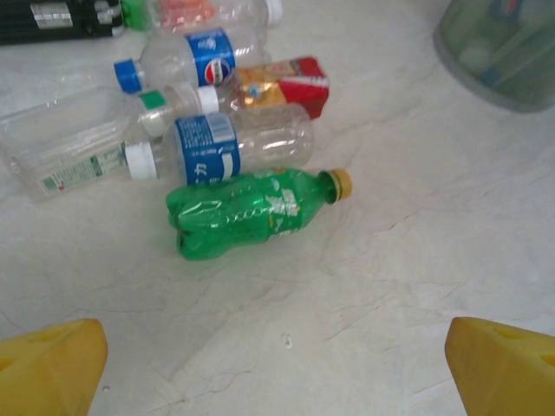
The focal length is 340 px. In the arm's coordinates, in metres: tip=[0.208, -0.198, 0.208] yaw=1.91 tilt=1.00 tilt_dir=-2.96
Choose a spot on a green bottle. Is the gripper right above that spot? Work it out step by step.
Green bottle: pixel (251, 208)
Where the gripper would land: (214, 380)
Offset right in the image ≈ 0.013 m
Offset up in the image ≈ 0.115 m
Image right, in the arm's axes = (cos(yaw), sin(yaw)) = (cos(1.91), sin(1.91)) = (-0.333, 0.943)
Image up, in the arm's axes = (-sin(yaw), cos(yaw)) = (-0.943, -0.333)
Move = offset right × image right + offset up × image up = 0.013 × (-0.333, 0.943) + 0.115 × (-0.943, -0.333) = (-0.113, -0.026) m
New position = tip + move = (0.208, -0.198) + (-0.113, -0.026) = (0.095, -0.224) m
Length of the move = √((-0.113)² + (-0.026)²) = 0.116 m
Lined up (within 0.02 m)? 0.116 ≥ 0.02, so no
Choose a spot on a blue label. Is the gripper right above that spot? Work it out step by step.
Blue label: pixel (211, 45)
Where the gripper would land: (214, 380)
Offset right in the image ≈ -0.034 m
Offset up in the image ≈ 0.290 m
Image right, in the arm's axes = (cos(yaw), sin(yaw)) = (cos(1.91), sin(1.91)) = (-0.333, 0.943)
Image up, in the arm's axes = (-sin(yaw), cos(yaw)) = (-0.943, -0.333)
Move = offset right × image right + offset up × image up = -0.034 × (-0.333, 0.943) + 0.290 × (-0.943, -0.333) = (-0.262, -0.129) m
New position = tip + move = (0.208, -0.198) + (-0.262, -0.129) = (-0.054, -0.327) m
Length of the move = √((-0.262)² + (-0.129)²) = 0.292 m
Lined up (within 0.02 m)? 0.292 ≥ 0.02, so no
